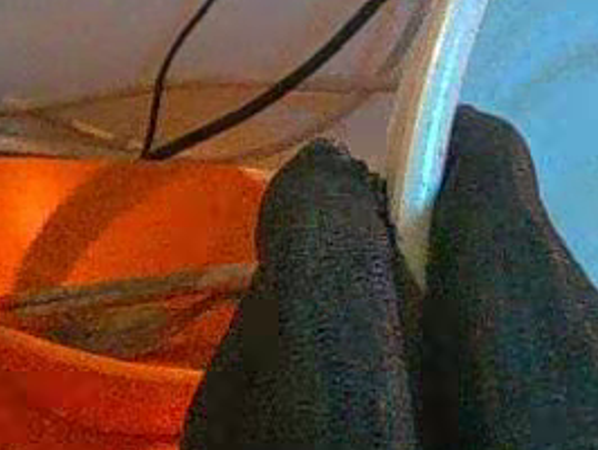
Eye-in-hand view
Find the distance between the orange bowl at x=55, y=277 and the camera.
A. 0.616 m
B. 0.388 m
B.

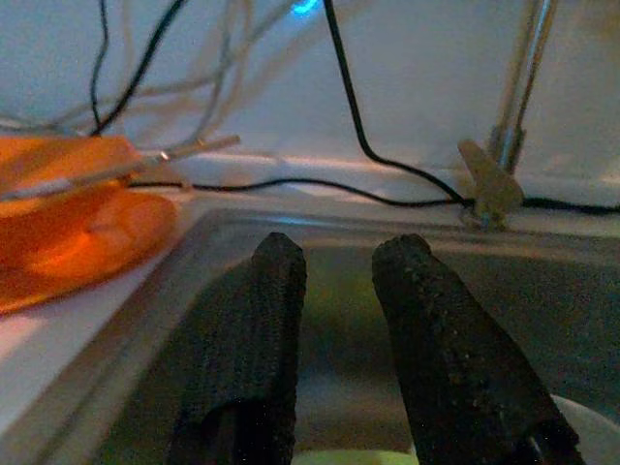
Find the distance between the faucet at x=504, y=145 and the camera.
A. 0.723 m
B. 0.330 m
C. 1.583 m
B.

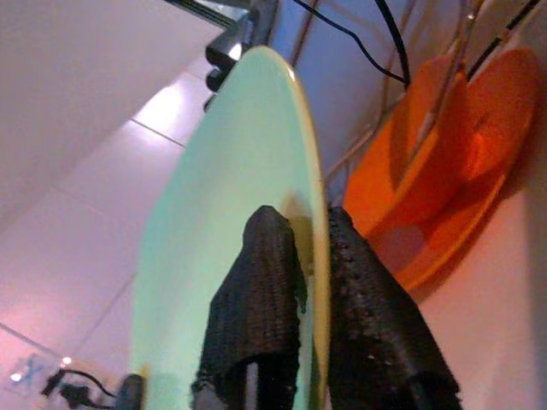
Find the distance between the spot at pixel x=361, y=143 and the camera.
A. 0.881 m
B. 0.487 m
B.

